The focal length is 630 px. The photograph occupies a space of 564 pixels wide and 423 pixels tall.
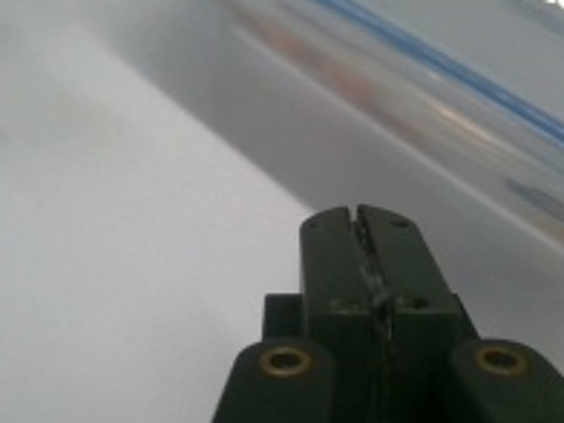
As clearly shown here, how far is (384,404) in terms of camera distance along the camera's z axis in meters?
0.078

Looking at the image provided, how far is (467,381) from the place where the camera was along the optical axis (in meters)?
0.066

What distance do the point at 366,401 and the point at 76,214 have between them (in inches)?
6.12

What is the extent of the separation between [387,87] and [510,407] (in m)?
0.171

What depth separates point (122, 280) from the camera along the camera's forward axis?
195 millimetres

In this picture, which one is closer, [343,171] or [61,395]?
[61,395]

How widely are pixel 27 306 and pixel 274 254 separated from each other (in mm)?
78

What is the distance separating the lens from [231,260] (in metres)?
0.193

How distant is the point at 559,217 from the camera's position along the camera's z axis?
0.182 meters

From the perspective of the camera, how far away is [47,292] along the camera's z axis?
19.6 cm

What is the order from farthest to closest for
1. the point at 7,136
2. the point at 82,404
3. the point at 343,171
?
the point at 7,136
the point at 343,171
the point at 82,404

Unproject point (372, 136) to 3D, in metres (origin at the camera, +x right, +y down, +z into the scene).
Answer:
(0.030, -0.025, 0.209)

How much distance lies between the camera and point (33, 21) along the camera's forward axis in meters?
0.265

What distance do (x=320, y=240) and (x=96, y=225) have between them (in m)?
0.124

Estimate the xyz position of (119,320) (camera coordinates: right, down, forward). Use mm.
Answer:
(-48, 33, 187)

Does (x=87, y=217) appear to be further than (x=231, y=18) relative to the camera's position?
No

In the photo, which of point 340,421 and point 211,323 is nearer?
point 340,421

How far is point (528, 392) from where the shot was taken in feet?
0.212

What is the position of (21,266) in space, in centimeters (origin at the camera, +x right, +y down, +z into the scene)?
(-8.3, 1.8, 20.2)

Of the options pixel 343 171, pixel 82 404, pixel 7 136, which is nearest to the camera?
pixel 82 404

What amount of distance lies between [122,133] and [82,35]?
0.190ft

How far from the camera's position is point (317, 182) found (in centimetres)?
20.3
